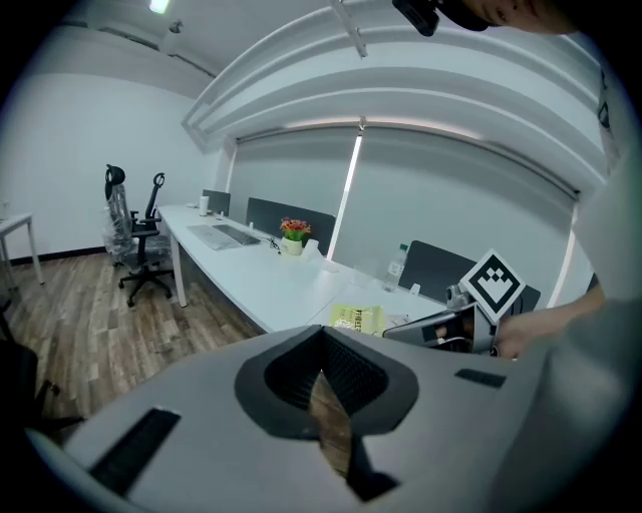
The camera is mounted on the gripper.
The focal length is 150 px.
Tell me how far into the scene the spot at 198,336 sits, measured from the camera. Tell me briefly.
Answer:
Somewhere near 0.85 m.
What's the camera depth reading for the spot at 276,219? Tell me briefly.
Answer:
Its depth is about 1.01 m.
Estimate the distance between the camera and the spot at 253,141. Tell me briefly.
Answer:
Approximately 1.55 m.
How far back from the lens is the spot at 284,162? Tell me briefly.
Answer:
Estimated at 1.33 m.
